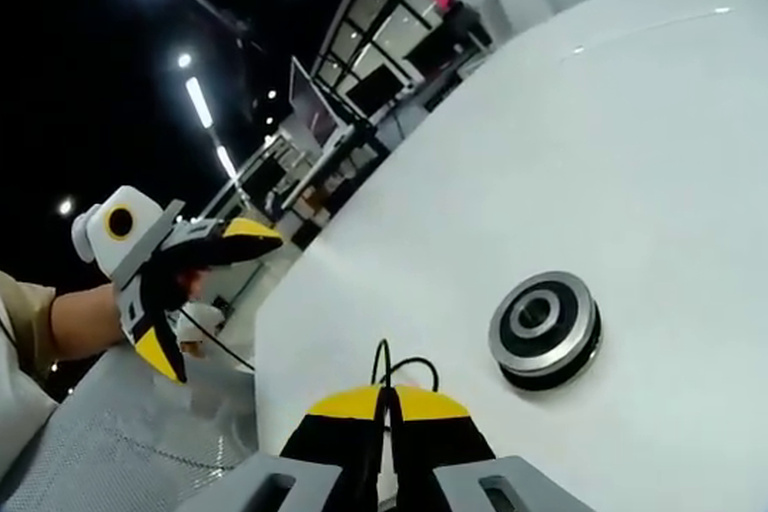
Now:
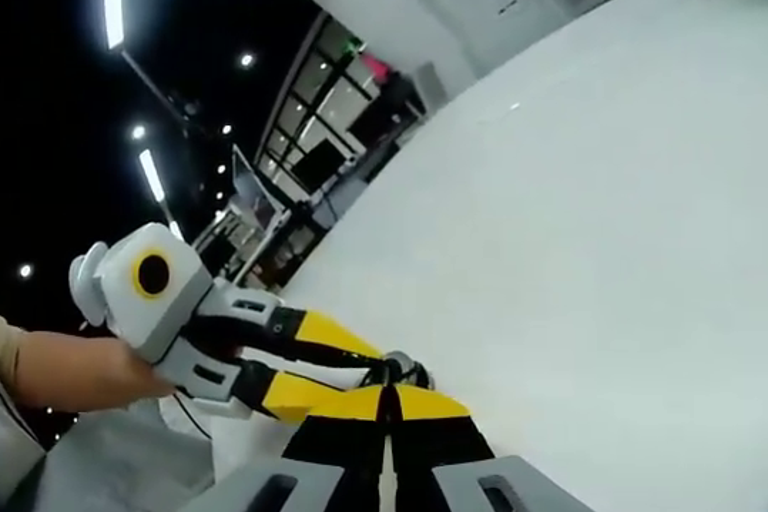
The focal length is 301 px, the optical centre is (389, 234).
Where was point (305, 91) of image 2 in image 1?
[360, 19]
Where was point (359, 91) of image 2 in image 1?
[418, 20]
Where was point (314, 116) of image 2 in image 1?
[370, 42]
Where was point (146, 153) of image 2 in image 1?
[192, 80]
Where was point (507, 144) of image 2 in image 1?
[614, 70]
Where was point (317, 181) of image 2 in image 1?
[374, 105]
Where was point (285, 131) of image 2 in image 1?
[339, 58]
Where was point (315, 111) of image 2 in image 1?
[371, 38]
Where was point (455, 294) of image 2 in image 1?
[590, 216]
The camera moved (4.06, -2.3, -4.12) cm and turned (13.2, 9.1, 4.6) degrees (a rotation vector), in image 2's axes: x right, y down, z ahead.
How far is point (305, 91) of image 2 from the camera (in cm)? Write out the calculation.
Same point in image 1: (360, 19)
Lens distortion: too large to triangulate
Depth by eye ≈ 336.2 cm
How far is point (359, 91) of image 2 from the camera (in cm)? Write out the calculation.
Same point in image 1: (418, 20)
Lens distortion: too large to triangulate
Depth by eye ≈ 307.5 cm
